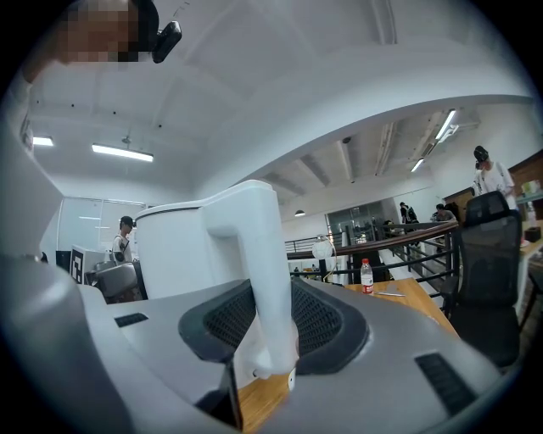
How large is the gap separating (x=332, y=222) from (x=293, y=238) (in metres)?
2.361

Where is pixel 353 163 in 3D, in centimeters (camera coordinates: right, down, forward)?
(323.0, -210.6, 439.5)

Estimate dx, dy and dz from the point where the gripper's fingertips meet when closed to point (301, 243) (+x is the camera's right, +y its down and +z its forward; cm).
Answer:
(169.0, 152.7, 700.9)

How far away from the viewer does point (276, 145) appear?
1.579m

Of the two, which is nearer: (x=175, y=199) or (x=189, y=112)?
(x=189, y=112)

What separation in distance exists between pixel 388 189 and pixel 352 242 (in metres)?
3.106

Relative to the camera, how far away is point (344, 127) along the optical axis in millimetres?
1081

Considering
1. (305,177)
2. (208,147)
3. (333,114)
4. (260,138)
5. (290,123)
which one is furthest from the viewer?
(305,177)

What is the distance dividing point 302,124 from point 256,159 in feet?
2.594

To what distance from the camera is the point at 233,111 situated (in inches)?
85.99

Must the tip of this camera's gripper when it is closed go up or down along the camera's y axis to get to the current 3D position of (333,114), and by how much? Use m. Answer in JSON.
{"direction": "up", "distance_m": 1.193}

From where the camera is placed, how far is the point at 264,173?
1.864 metres

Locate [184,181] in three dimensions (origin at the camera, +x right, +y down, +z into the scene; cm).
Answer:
(-259.2, -101.6, 330.8)

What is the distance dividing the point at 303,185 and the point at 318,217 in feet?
6.302

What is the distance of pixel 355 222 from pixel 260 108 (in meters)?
6.244

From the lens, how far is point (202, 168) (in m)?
3.010

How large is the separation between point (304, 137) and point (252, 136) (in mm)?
975

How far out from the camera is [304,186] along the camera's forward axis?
6279 mm

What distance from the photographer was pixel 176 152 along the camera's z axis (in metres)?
2.763

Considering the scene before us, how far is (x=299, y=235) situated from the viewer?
23.444 feet

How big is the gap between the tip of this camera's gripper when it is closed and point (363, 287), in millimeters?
760

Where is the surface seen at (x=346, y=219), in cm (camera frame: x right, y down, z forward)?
(378.9, 15.7, 599.5)

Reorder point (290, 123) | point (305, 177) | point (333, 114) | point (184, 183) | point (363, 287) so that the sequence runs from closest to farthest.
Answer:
point (363, 287)
point (333, 114)
point (290, 123)
point (184, 183)
point (305, 177)

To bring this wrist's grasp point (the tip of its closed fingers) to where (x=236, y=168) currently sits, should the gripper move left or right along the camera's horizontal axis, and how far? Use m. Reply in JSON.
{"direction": "left", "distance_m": 0.601}

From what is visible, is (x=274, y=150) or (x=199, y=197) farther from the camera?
(x=199, y=197)

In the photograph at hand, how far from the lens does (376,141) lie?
10.055 ft
